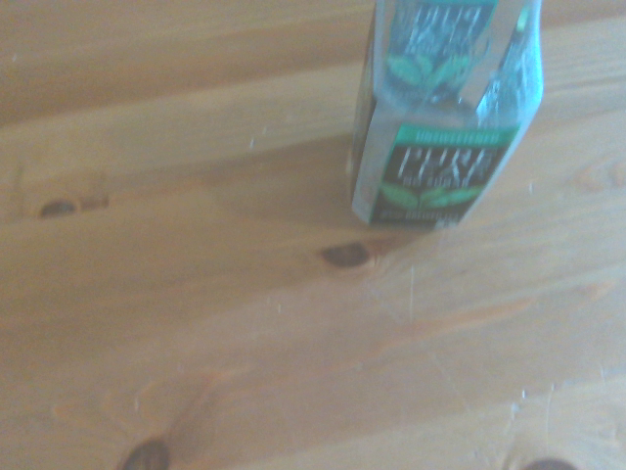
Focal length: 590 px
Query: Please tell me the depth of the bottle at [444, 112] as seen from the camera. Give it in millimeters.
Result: About 210 mm
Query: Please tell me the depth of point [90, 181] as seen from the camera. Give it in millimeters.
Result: About 304 mm
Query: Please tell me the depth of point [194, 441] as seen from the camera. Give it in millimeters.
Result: About 263 mm
